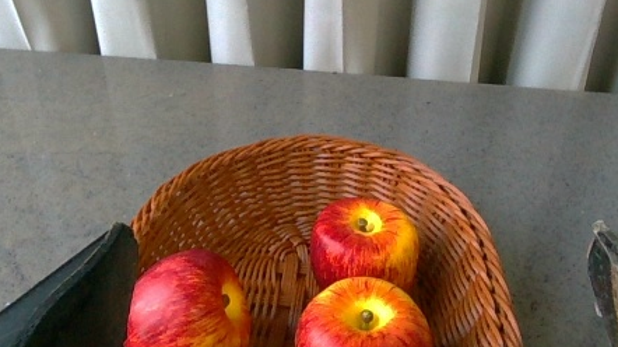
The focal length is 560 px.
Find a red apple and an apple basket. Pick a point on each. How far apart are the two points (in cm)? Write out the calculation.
Red apple: at (365, 237), depth ≈ 33.3 cm
Apple basket: at (246, 203), depth ≈ 43.5 cm
Offset across the image ≈ 8.2 cm
Depth offset = 43.5 − 33.3 = 10.2 cm
Total distance = √(offset across the image² + depth offset²) = √(8.2² + 10.2²) = 13.1 cm
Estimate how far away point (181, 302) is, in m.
0.282
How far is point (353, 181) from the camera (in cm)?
44.0
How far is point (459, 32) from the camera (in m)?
0.651
